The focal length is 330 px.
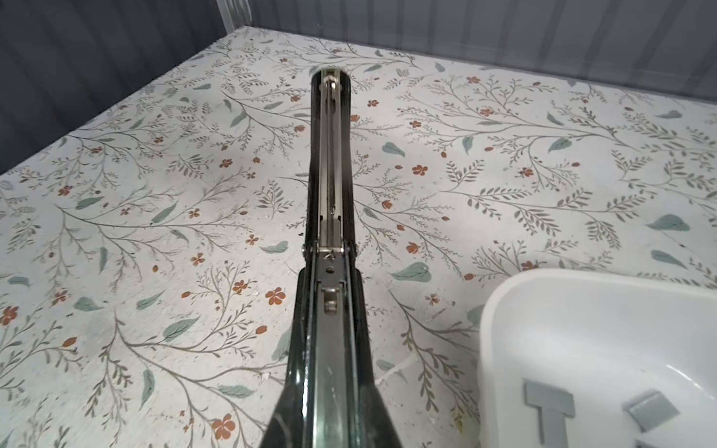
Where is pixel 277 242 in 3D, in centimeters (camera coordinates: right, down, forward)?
(-8.2, 1.7, 31.7)

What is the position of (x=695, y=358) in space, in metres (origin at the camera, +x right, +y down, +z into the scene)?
(0.203, 0.076, 0.217)

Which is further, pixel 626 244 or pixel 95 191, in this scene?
pixel 95 191

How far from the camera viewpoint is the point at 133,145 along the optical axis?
0.435 m

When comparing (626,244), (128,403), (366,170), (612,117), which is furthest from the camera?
(612,117)

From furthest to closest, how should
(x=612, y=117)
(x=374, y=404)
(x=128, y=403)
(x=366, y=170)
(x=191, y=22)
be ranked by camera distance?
(x=191, y=22) → (x=612, y=117) → (x=366, y=170) → (x=128, y=403) → (x=374, y=404)

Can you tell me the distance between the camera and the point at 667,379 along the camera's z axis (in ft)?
0.745

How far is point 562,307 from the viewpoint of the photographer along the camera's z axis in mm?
222

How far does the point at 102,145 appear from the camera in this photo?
1.442 feet

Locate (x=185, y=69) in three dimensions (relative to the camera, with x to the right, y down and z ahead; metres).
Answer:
(-0.318, -0.265, 0.567)

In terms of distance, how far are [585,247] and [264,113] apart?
406mm

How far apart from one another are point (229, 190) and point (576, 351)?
345mm

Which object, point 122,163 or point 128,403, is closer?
point 128,403

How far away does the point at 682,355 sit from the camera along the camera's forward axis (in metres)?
0.220

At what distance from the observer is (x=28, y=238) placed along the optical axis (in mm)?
337

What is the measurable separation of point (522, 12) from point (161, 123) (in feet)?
1.773

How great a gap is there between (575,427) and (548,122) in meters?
0.312

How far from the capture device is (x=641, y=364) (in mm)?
232

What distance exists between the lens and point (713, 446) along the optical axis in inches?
8.15

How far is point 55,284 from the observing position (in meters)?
0.298

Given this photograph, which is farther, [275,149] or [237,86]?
[237,86]

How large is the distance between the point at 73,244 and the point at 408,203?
1.185 feet

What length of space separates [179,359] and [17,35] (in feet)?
1.682
